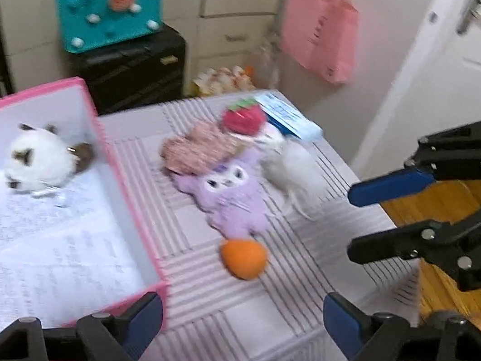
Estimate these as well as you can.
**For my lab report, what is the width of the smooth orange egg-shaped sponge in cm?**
4.5 centimeters

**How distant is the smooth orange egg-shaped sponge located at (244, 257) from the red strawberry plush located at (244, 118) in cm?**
19.7 centimeters

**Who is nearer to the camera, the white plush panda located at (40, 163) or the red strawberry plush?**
The white plush panda

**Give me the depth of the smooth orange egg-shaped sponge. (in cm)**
32.5 centimeters

